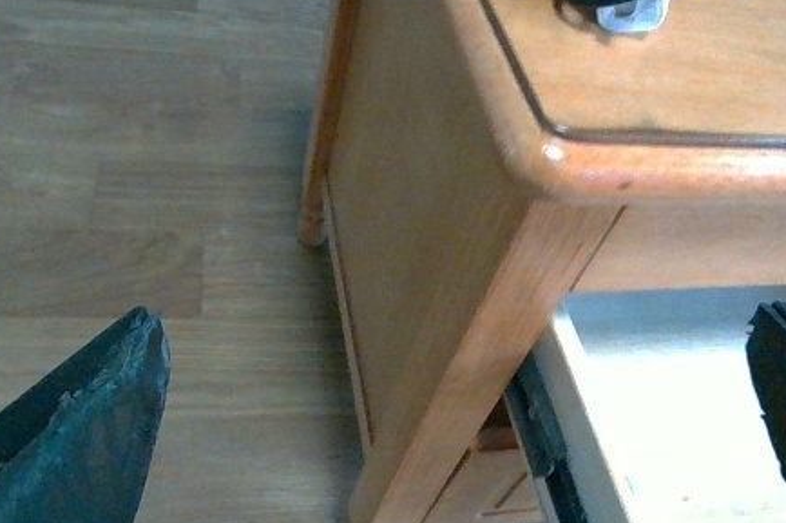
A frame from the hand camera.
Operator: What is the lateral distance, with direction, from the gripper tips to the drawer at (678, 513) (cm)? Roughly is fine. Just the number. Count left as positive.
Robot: -14
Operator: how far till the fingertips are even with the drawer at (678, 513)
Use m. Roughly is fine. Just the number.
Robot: 0.16
